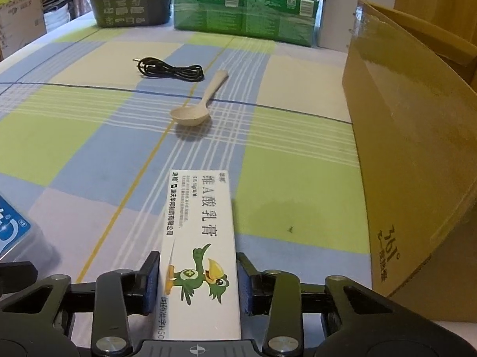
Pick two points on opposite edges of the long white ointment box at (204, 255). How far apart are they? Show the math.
True span ≈ 3.4 cm
Edge pixels: (161, 255), (235, 255)
Span in pixels = 235 - 161 = 74 px
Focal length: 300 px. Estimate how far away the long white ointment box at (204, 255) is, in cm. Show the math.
Depth = focal length * true span / span in pixels = 300 * 3.4 / 74 = 13.8 cm
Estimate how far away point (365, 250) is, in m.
0.178
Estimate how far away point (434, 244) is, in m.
0.097
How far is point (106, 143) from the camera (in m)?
0.260
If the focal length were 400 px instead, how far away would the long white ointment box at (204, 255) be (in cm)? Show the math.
Depth = focal length * true span / span in pixels = 400 * 3.4 / 74 = 18.4 cm
